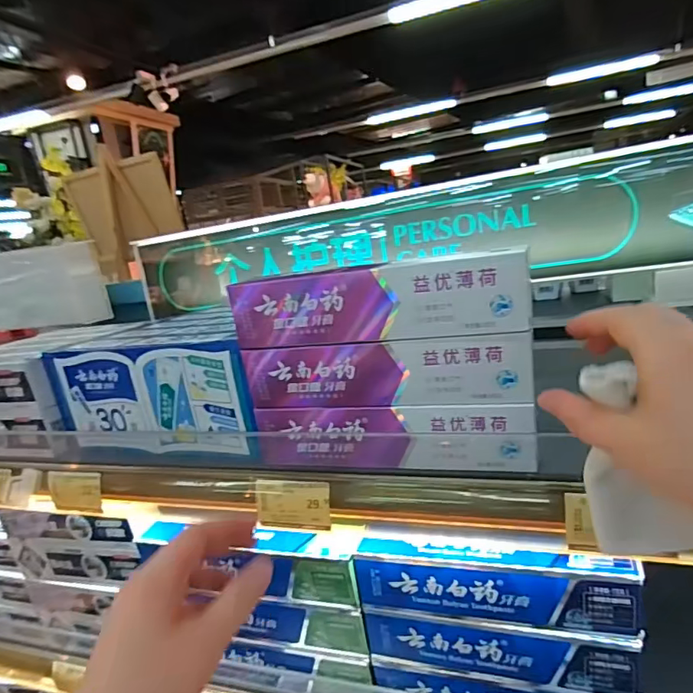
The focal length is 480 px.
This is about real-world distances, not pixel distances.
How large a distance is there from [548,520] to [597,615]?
0.09 metres

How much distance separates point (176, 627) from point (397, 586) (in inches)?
7.64

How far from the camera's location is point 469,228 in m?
0.69

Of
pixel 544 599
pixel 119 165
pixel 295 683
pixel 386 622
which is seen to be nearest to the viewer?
pixel 544 599

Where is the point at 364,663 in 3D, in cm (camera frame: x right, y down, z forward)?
(1.7, 29.1, 42.3)

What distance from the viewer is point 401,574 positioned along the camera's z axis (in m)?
0.38

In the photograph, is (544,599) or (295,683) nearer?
(544,599)

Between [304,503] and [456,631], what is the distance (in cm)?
16.6

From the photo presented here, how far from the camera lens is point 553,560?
338 mm

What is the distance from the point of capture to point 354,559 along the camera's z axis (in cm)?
39.5

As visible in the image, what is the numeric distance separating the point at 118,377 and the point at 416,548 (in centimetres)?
30.8

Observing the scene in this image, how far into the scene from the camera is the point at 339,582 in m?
0.40

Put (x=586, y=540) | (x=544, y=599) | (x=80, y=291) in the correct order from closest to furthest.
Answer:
(x=586, y=540), (x=544, y=599), (x=80, y=291)

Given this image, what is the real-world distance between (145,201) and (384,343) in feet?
3.48

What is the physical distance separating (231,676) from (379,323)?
40.8 cm

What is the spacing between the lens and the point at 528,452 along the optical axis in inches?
12.29

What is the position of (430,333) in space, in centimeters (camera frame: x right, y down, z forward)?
(5.6, -0.8, 31.8)

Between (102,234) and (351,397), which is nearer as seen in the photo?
(351,397)

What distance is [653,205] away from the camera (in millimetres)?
602

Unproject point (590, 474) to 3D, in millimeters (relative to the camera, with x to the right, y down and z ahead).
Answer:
(137, 72, 257)

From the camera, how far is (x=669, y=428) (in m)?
0.21

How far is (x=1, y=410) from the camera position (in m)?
0.52

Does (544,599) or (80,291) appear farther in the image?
(80,291)
